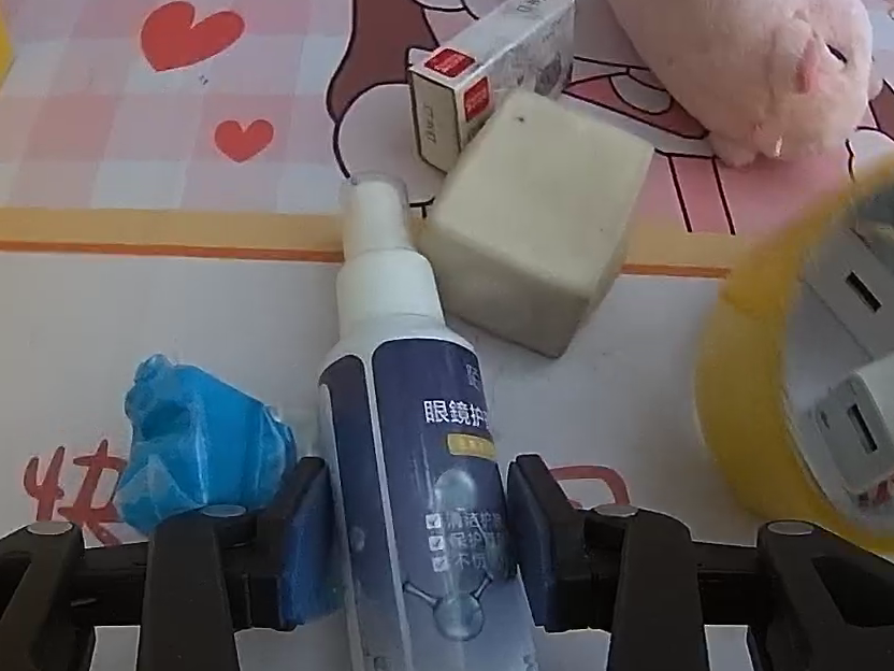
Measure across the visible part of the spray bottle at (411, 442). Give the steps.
Real span ≈ 3.1 cm
Opposite edges: (322, 456), (492, 430)
Span in the image = sqrt((492 - 322)^2 + (456 - 430)^2) = 172 px
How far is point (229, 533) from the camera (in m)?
0.100
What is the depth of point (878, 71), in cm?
26.1
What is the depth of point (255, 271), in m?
0.195
